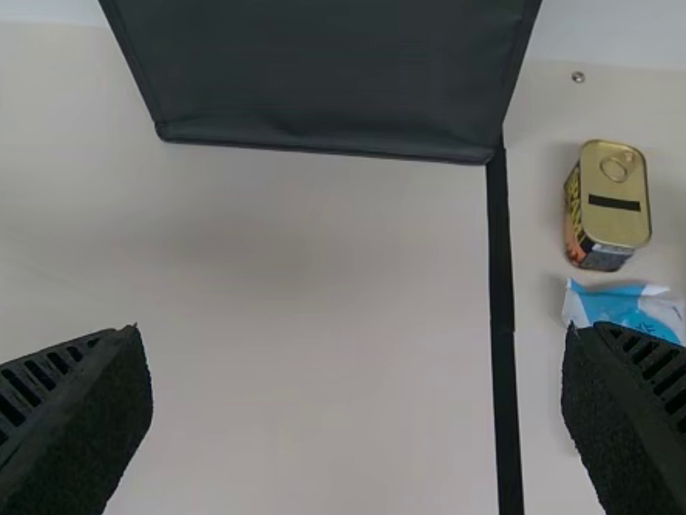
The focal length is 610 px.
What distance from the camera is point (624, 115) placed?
56.5 cm

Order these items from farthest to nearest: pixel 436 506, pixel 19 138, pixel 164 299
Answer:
pixel 19 138, pixel 164 299, pixel 436 506

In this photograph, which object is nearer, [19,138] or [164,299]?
[164,299]

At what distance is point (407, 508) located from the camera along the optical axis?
1.310ft

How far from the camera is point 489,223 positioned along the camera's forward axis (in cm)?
50.7

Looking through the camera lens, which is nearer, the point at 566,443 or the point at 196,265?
the point at 566,443

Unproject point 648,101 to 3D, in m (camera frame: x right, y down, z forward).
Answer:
(0.296, -0.152, 0.573)

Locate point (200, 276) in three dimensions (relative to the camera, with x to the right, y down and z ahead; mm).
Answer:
(-111, 15, 486)

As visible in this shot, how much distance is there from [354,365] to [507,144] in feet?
0.823

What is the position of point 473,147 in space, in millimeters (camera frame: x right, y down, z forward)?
(113, -94, 524)

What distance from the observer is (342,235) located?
50.3 cm

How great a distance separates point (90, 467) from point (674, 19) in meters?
0.624

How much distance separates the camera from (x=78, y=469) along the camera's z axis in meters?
0.089

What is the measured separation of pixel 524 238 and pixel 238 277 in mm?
235

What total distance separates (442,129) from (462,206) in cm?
6.6

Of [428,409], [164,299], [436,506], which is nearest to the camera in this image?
[436,506]

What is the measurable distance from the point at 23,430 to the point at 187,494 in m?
0.356

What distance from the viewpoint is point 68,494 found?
0.086m

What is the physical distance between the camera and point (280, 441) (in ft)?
1.387

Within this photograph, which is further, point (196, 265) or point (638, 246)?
point (196, 265)

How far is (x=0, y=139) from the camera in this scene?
55.2 centimetres

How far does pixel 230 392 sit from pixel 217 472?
5.7cm

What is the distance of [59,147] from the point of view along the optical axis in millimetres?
548
